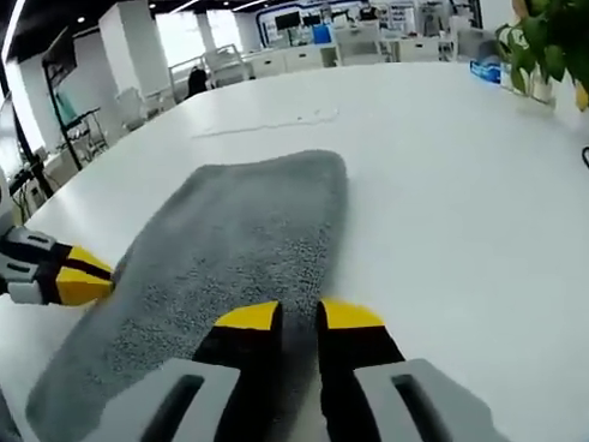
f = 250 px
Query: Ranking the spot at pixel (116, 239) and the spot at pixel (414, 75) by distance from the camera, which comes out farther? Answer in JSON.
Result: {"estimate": "spot at pixel (414, 75)"}
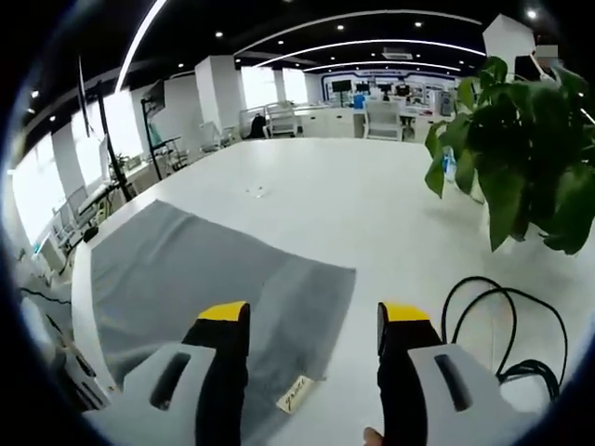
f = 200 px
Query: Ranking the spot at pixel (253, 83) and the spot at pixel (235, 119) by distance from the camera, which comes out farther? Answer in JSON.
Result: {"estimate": "spot at pixel (253, 83)"}
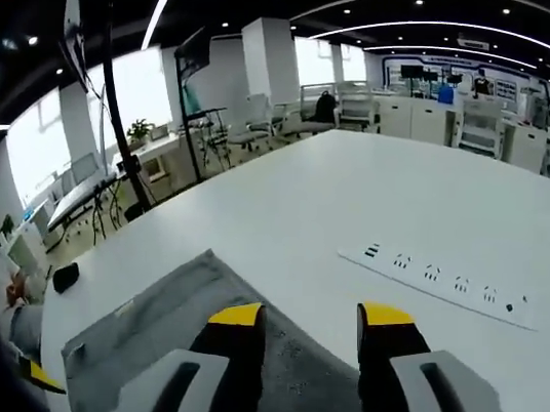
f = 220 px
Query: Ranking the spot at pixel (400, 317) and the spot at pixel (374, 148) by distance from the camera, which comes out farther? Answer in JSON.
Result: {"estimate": "spot at pixel (374, 148)"}
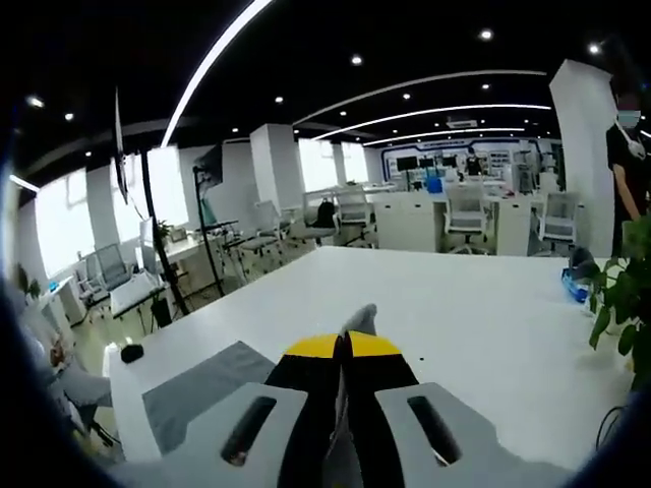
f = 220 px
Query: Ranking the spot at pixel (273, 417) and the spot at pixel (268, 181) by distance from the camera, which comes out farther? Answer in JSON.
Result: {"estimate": "spot at pixel (268, 181)"}
